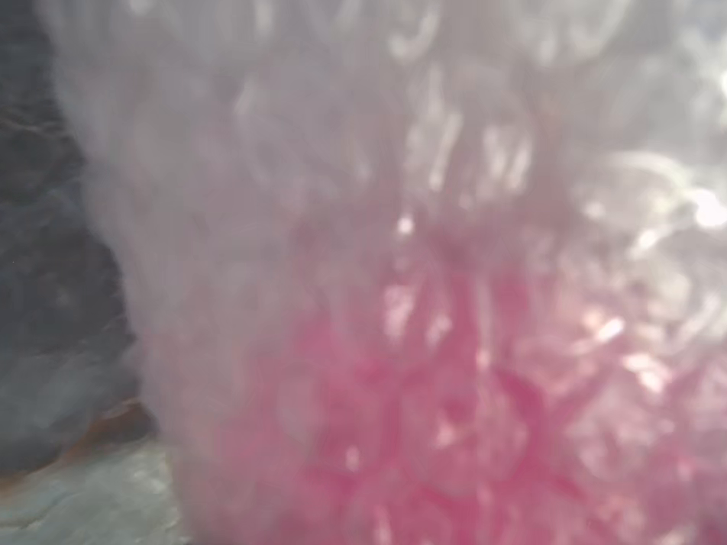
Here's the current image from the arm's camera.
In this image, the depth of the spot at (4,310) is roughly 106 mm.
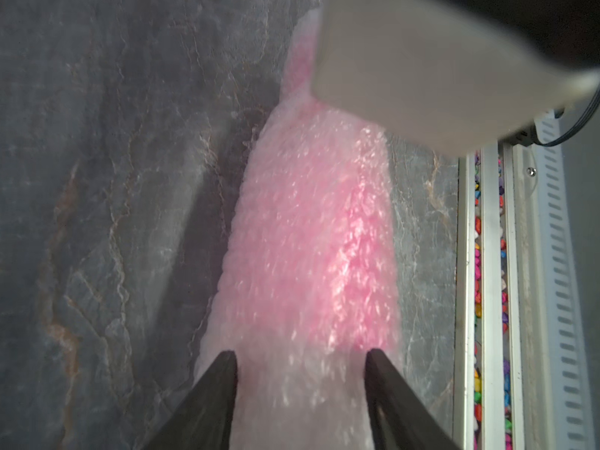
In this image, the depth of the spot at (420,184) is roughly 230 mm.
